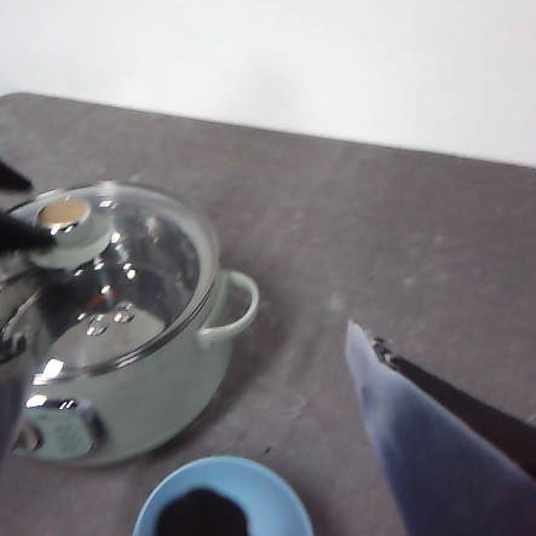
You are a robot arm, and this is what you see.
fingertips to the steamer near (x=161, y=392), full move in tool frame pls
Answer in centimetres. No need to be exact. Return JSON. Positive means right and up and forward.
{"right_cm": -2, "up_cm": -18, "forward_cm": 23}
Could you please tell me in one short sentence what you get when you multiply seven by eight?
Seven multiplied by eight is fifty-six.
whats the distance gripper tips -> the blue bowl near (x=161, y=516)
Answer in centimetres. No need to be exact. Return JSON.
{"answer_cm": 31}
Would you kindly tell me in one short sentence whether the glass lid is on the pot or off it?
The glass lid is resting on top of the pot.
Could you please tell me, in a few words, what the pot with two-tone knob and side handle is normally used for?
Cooking food
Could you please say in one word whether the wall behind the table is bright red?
No, white.
